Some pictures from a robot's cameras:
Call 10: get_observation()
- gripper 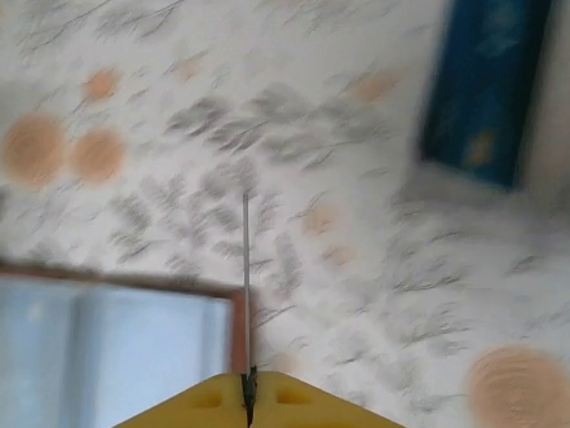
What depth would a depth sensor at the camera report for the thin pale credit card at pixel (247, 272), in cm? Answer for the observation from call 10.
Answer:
Approximately 22.9 cm
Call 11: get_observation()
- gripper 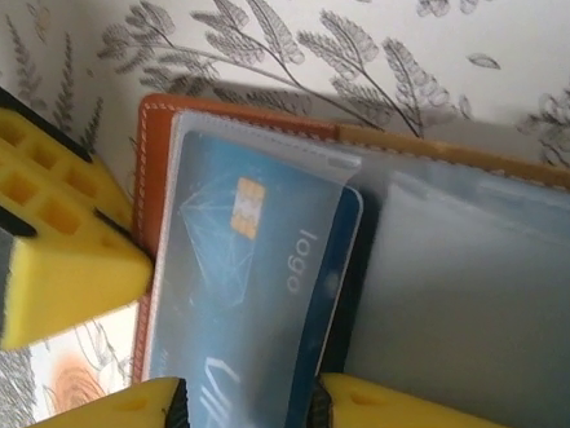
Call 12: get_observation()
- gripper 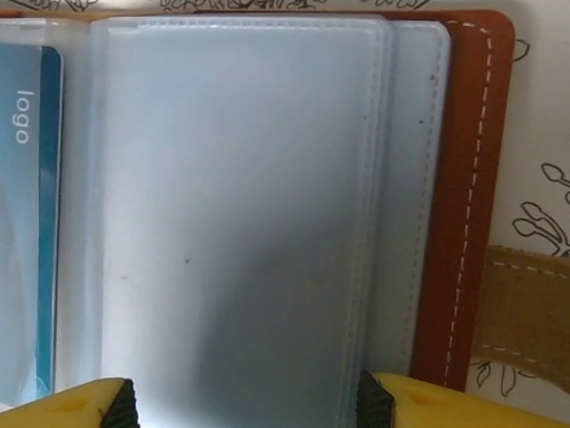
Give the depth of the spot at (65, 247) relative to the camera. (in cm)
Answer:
Approximately 10.9 cm
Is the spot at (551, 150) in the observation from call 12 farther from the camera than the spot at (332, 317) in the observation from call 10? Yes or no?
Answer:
No
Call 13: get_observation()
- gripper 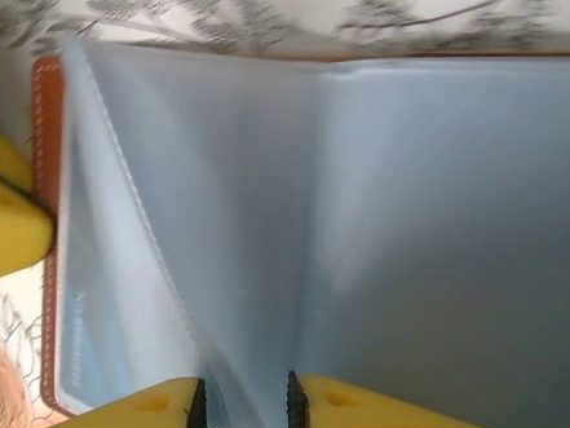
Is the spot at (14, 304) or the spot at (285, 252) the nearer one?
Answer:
The spot at (285, 252)
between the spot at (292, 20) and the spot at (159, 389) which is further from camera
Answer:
The spot at (292, 20)
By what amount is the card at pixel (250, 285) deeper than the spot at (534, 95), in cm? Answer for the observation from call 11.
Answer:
Approximately 2.1 cm
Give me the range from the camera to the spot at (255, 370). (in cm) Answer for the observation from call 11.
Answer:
Approximately 10.5 cm
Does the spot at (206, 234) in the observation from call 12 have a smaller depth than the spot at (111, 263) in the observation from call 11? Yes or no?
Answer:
Yes
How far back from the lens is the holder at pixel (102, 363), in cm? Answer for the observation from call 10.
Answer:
Approximately 24.3 cm
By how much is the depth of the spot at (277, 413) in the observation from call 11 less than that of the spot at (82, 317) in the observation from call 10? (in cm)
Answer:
14.6 cm
